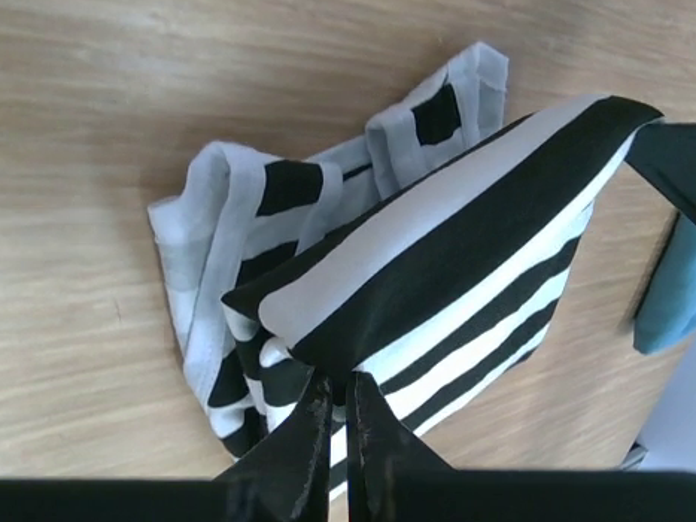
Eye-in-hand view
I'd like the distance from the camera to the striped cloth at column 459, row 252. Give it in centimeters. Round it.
The z-distance from the camera to the striped cloth at column 459, row 252 is 15 centimeters.
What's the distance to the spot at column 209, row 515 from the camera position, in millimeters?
Looking through the camera, the spot at column 209, row 515 is about 32 millimeters away.
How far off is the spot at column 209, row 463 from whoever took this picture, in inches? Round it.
From where the picture was taken, the spot at column 209, row 463 is about 10 inches away.
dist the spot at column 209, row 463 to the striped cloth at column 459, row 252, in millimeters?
The vector from the spot at column 209, row 463 to the striped cloth at column 459, row 252 has a length of 170 millimeters.
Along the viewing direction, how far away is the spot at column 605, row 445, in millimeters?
Measured from the camera, the spot at column 605, row 445 is 627 millimeters away.
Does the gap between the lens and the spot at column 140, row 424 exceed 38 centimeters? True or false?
False
